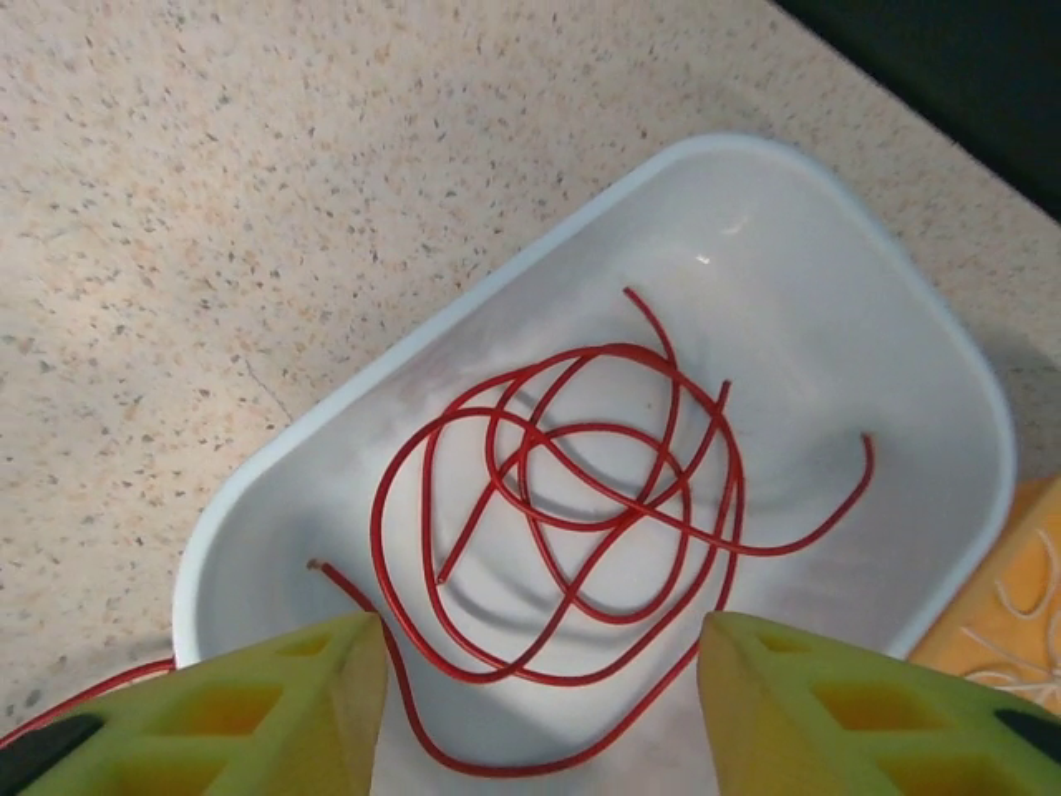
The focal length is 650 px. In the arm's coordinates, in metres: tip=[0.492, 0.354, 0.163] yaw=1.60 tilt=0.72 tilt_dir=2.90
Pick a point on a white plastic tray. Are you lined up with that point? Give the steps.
White plastic tray: at (783, 294)
Spot straight below the gripper: (449, 593)
Offset right in the picture ~ 0.136 m
Offset up in the picture ~ 0.118 m
Picture right, in the arm's axes = (cos(yaw), sin(yaw)) = (cos(1.60), sin(1.60)) = (-0.029, 1.000)
Picture up, in the arm's axes = (-sin(yaw), cos(yaw)) = (-1.000, -0.029)
Move = offset right * picture right + offset up * picture up = 0.136 * (-0.029, 1.000) + 0.118 * (-1.000, -0.029) = (-0.122, 0.133) m
Goal = tip + move = (0.492, 0.354) + (-0.122, 0.133) = (0.370, 0.487) m
Distance to move = sqrt((-0.122)**2 + 0.133**2) = 0.180 m
Lined up (within 0.02 m)? 0.180 >= 0.02, so no
